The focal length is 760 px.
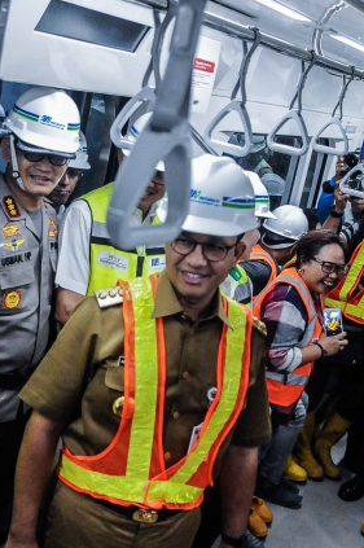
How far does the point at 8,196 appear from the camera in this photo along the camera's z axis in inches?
131

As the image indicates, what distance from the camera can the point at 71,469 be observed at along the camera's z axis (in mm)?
2437

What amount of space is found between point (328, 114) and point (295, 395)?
156 inches

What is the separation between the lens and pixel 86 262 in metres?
3.49

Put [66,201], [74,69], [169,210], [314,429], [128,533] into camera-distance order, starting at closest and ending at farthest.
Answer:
[169,210] < [128,533] < [74,69] < [66,201] < [314,429]

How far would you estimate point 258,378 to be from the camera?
2621 mm

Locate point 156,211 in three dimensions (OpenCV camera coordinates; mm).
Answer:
(-123, -296, 3577)

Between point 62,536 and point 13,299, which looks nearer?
point 62,536

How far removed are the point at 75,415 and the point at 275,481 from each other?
248cm

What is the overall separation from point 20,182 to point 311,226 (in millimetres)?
4759

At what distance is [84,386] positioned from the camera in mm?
2409

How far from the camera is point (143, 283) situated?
8.03 feet

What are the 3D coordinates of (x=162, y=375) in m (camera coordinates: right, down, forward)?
(-0.06, 0.31, 2.33)

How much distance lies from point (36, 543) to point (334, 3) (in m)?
2.25

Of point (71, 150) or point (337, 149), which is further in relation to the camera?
point (337, 149)

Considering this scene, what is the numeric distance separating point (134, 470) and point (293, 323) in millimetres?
1797

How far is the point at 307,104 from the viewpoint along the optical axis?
6.82m

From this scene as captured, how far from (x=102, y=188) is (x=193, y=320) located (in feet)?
4.73

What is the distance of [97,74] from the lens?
13.2 ft

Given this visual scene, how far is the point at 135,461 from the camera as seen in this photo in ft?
7.75

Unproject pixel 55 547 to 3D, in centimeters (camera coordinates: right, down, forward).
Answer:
(-40, 87, 247)

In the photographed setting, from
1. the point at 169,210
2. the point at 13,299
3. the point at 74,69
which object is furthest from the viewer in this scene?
the point at 74,69

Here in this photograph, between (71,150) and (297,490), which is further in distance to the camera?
(297,490)
